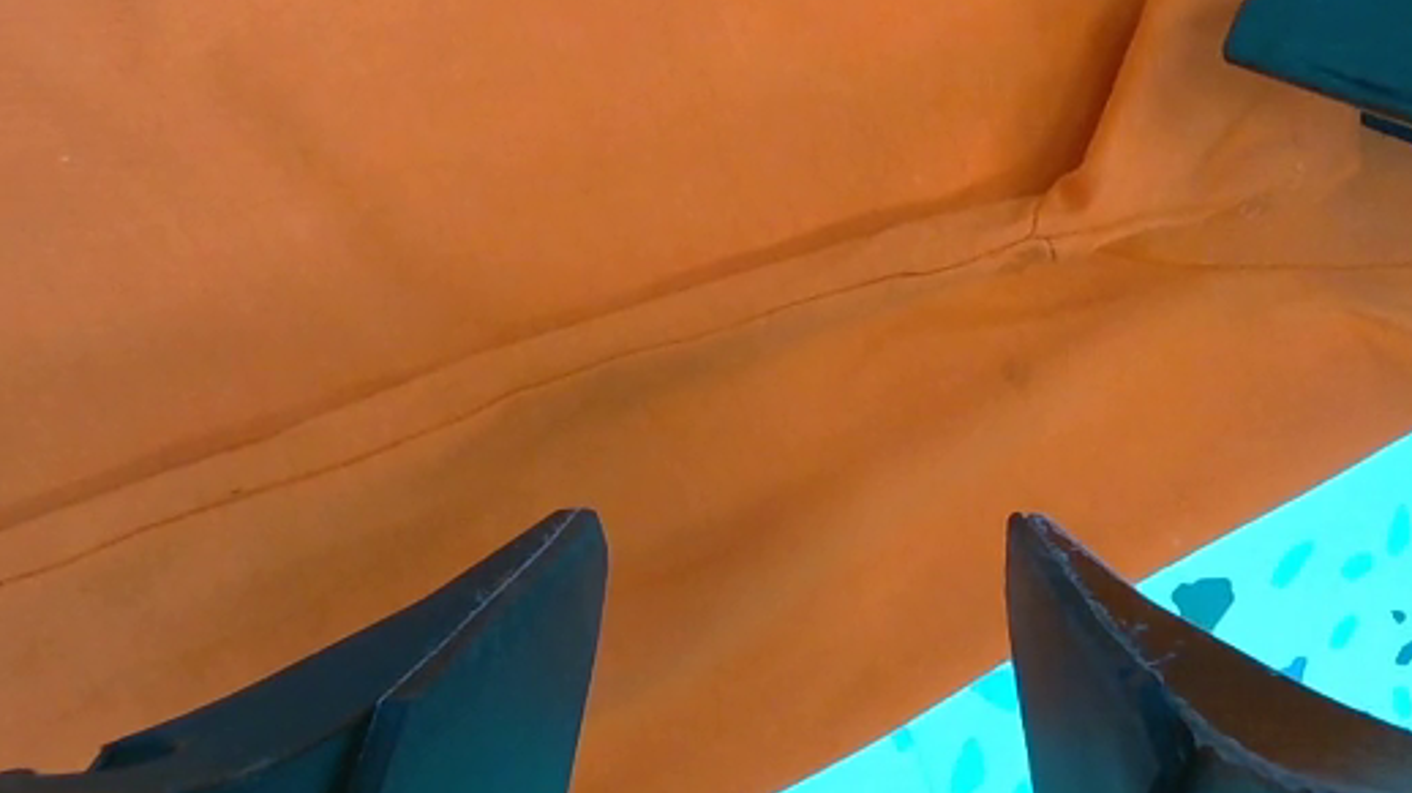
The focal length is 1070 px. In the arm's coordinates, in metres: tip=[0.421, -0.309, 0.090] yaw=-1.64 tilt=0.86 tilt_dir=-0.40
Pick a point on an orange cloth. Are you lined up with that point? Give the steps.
Orange cloth: pixel (688, 115)
Going straight down, the gripper lands at: (686, 460)
Error right in the picture ≈ 0.000 m
Error up in the picture ≈ 0.070 m
Picture right, in the arm's axes = (cos(yaw), sin(yaw)) = (cos(-1.64), sin(-1.64)) = (-0.069, -0.998)
Picture up, in the arm's axes = (-sin(yaw), cos(yaw)) = (0.998, -0.069)
Move = error right × picture right + error up × picture up = 0.000 × (-0.069, -0.998) + 0.070 × (0.998, -0.069) = (0.070, -0.005) m
Target = tip + move = (0.421, -0.309) + (0.070, -0.005) = (0.491, -0.314) m
Distance to move = √(0.070² + (-0.005)²) = 0.070 m
Lined up (within 0.02 m)? 0.070 ≥ 0.02, so no
